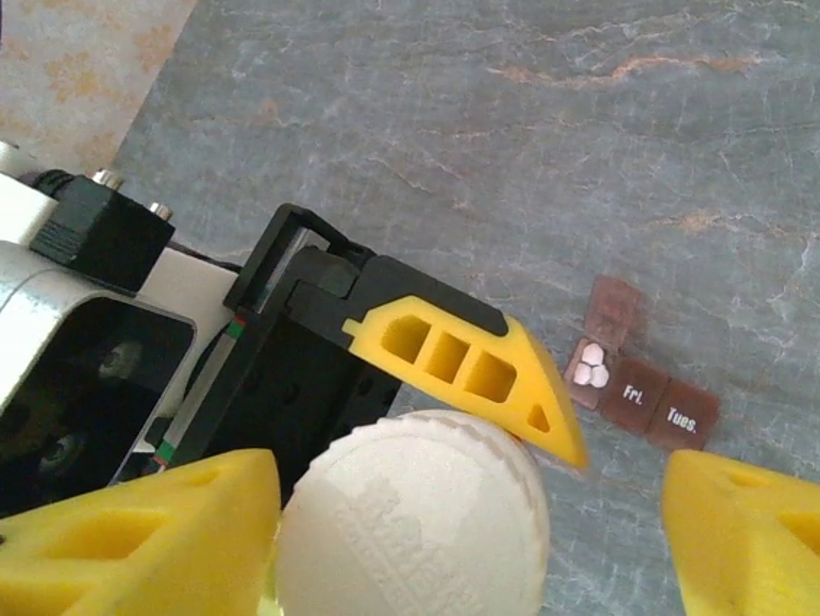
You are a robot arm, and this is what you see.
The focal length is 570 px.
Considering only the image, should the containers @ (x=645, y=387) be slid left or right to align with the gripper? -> left
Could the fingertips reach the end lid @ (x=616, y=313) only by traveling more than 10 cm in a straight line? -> yes
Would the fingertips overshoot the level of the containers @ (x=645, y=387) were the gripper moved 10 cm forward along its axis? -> no
